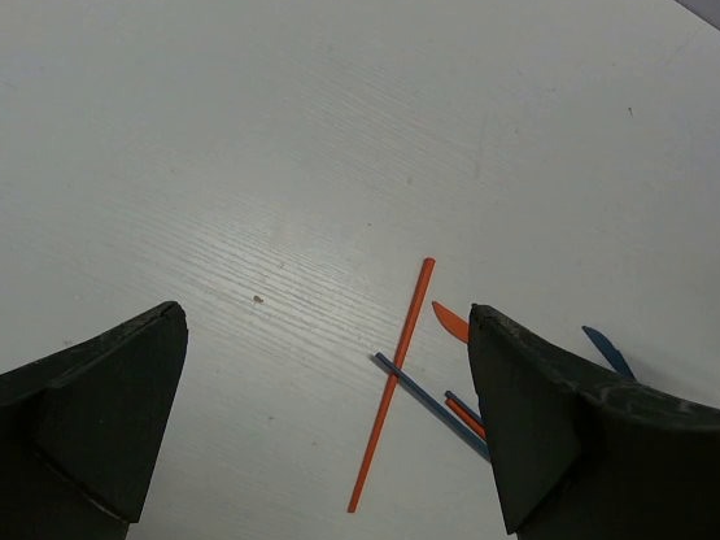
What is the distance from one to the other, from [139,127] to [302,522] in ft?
0.943

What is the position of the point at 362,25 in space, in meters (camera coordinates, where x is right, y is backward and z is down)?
(0.002, -0.422, -0.206)

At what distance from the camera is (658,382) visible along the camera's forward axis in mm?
443

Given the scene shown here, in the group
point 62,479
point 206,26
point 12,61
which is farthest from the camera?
point 206,26

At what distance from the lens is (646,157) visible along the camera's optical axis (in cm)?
49.4

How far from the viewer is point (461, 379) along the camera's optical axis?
1.264 ft

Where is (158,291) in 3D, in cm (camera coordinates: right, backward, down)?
(-13.2, -32.9, 1.4)

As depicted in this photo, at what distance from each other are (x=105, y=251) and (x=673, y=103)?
549 millimetres

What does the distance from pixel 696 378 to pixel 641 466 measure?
47.7 centimetres

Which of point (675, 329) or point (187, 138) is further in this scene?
point (675, 329)

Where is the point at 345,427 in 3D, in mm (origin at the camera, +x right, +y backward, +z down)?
(-10, -350, 108)

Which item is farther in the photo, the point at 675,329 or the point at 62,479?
the point at 675,329

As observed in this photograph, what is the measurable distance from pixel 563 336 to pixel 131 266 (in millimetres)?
334

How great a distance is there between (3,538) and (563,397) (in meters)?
0.089

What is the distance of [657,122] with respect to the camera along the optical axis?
50.9 cm

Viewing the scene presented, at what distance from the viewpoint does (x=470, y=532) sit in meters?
0.364

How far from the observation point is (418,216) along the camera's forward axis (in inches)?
15.82

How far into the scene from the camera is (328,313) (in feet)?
1.190

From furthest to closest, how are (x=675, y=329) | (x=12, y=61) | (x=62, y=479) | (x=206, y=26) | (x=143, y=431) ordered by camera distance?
(x=675, y=329) > (x=206, y=26) > (x=12, y=61) > (x=143, y=431) > (x=62, y=479)

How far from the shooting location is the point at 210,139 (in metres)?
0.361

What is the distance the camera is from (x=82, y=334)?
1.017 ft

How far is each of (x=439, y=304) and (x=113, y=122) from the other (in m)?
0.268
